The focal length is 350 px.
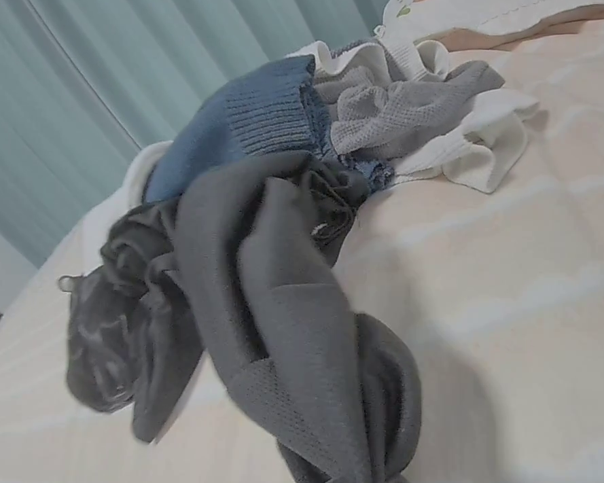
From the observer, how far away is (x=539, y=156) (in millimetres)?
206

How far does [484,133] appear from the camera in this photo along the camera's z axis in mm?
208

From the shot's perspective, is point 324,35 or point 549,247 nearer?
point 549,247

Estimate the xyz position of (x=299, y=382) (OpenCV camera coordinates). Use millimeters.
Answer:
(-2, 43, 103)

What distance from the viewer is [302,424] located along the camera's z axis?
9.9 centimetres

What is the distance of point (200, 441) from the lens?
186mm

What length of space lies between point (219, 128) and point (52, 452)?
0.34 m

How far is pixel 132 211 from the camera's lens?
0.30 meters

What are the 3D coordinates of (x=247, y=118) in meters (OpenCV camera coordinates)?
(-0.044, -0.098, 0.280)

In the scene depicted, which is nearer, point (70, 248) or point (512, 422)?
point (512, 422)

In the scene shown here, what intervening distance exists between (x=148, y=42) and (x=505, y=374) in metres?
1.78

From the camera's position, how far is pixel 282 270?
0.443ft

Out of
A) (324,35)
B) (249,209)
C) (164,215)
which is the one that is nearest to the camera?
(249,209)

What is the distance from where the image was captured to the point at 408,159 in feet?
0.83

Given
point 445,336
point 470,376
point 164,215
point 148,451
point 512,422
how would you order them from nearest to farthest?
1. point 512,422
2. point 470,376
3. point 445,336
4. point 148,451
5. point 164,215

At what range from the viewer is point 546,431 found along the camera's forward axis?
0.09 metres

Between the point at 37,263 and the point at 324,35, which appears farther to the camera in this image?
the point at 37,263

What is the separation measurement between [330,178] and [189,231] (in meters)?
0.12

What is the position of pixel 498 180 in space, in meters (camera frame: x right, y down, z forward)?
(0.124, -0.043, 0.205)

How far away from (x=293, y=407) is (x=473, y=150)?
176mm

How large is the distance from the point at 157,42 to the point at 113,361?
158.9 cm

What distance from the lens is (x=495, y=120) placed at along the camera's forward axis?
20.9 centimetres

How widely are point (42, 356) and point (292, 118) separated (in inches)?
21.57
